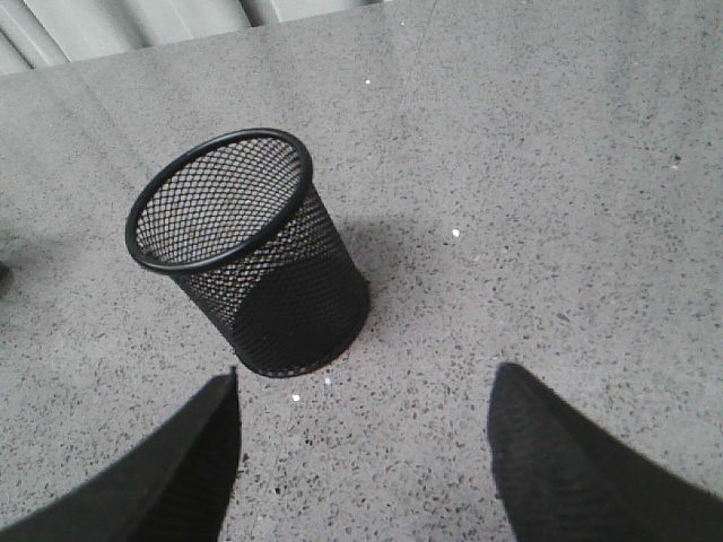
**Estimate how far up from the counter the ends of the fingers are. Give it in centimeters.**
12.8 cm

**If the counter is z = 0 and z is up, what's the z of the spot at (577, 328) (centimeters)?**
0.0 cm

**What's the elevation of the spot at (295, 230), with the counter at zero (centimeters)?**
8.1 cm

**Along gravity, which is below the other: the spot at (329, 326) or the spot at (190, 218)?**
the spot at (329, 326)

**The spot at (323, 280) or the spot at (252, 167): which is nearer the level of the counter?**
the spot at (323, 280)

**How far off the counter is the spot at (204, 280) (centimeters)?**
8.2 cm

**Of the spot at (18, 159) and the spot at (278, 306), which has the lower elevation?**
the spot at (18, 159)

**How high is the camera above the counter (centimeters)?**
23.1 cm

